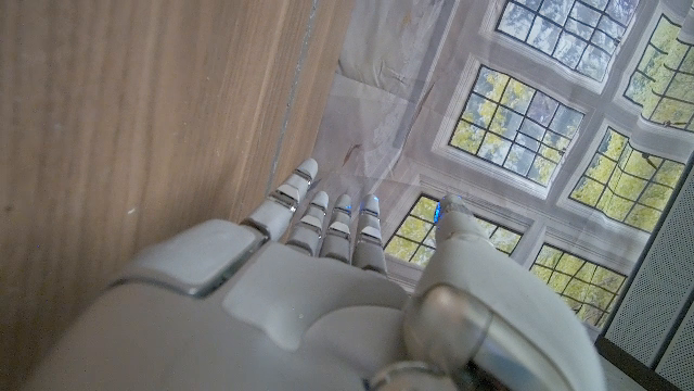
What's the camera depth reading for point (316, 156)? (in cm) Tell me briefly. Close to 54.9cm.
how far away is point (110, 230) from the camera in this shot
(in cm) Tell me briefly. 10.7cm from the camera.
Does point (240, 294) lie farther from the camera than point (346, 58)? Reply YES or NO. NO
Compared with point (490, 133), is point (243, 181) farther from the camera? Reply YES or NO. NO
